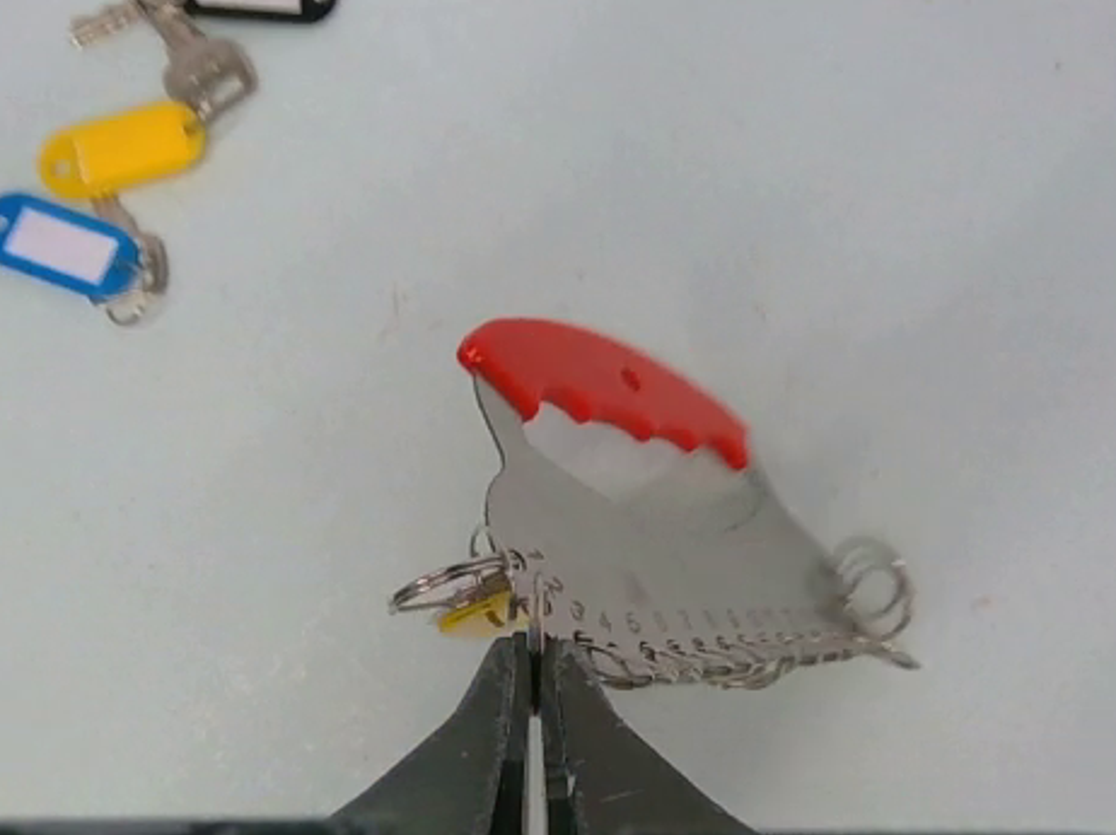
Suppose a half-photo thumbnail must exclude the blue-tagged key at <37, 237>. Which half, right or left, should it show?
right

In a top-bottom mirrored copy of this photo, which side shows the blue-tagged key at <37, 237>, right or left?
left

